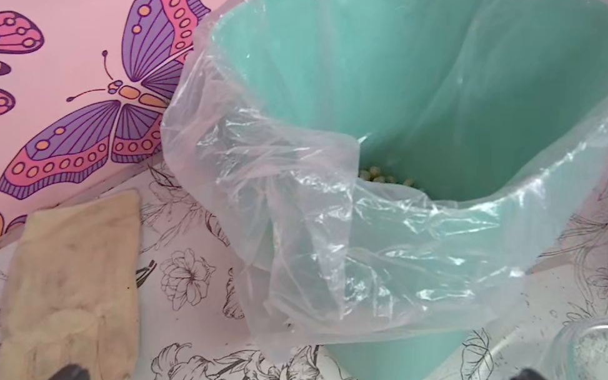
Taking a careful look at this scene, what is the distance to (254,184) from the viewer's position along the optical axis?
173mm

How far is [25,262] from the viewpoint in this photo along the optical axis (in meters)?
0.463

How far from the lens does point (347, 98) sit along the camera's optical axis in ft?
1.279

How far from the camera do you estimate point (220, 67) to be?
0.749ft

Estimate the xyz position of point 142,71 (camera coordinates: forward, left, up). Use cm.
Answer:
(51.7, 20.3, 14.0)

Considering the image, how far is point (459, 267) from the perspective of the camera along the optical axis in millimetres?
168

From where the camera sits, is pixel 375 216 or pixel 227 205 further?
pixel 227 205

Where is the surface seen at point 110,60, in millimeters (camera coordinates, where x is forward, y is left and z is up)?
(485, 228, 145)

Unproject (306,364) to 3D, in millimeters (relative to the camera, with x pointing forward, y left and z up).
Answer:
(393, -2, -145)

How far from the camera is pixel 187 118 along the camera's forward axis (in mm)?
211

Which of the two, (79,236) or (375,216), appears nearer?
(375,216)

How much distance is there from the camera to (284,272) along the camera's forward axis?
0.596 ft

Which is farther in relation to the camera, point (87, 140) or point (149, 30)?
point (87, 140)

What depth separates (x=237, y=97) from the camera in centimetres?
20.9

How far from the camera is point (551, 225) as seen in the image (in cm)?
17.3

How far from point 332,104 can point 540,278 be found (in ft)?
0.869

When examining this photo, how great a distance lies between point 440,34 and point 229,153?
9.53 inches

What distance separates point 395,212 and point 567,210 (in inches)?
2.94

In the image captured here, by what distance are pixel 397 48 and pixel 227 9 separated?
16.6cm

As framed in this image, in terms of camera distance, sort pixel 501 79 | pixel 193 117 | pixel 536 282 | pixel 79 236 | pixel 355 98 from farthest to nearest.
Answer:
pixel 79 236, pixel 536 282, pixel 355 98, pixel 501 79, pixel 193 117

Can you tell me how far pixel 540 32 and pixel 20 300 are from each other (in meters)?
0.516

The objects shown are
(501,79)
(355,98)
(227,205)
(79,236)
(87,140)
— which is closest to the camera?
(227,205)
